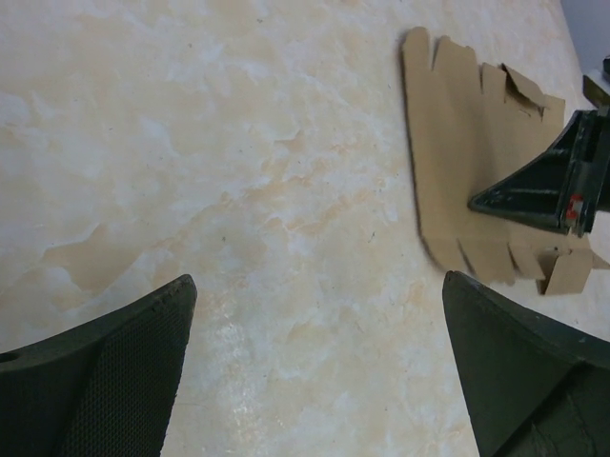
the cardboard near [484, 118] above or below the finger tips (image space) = Above
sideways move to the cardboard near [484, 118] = Right by 182 mm
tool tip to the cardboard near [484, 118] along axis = 309 mm
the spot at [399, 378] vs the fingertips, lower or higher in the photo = Lower
